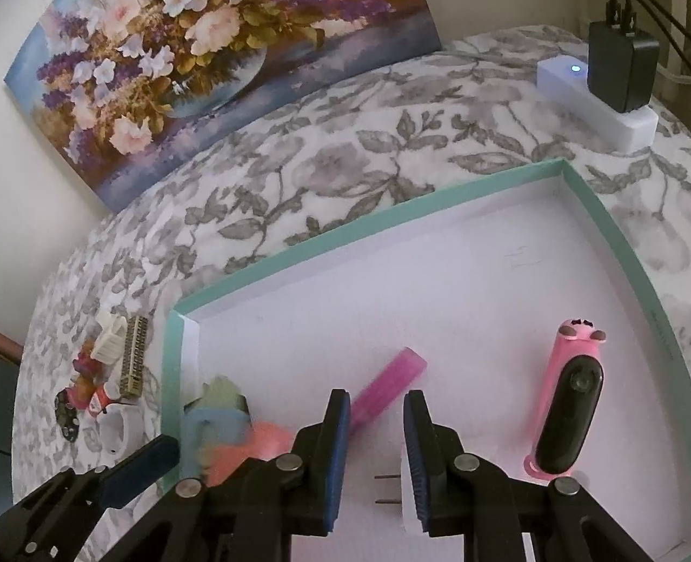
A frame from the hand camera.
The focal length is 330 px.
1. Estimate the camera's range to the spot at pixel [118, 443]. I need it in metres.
~0.237 metres
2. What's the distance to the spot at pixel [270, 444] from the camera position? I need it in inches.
~5.3 inches
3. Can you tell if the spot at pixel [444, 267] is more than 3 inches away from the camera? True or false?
true
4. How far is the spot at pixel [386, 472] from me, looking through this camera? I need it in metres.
~0.145 metres
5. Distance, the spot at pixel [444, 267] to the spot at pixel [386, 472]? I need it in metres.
~0.117 metres
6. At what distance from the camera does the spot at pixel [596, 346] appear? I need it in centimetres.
~9.4 centimetres
